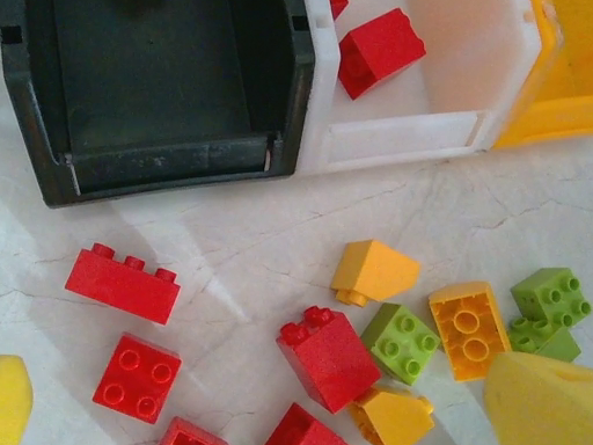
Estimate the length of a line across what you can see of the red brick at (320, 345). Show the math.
True size ≈ 5.1 cm
Edges: (301, 316), (356, 399)
Size in the image = √((356 - 301)² + (399 - 316)²) = 100 px
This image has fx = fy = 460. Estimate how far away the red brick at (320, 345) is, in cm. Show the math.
Depth = focal length × true size / size in the image = 460 × 5.1 / 100 = 23.5 cm
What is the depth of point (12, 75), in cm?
16.3
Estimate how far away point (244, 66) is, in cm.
25.7
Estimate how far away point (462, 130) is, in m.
0.252
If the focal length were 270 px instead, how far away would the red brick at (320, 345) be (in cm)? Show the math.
Depth = focal length × true size / size in the image = 270 × 5.1 / 100 = 13.8 cm
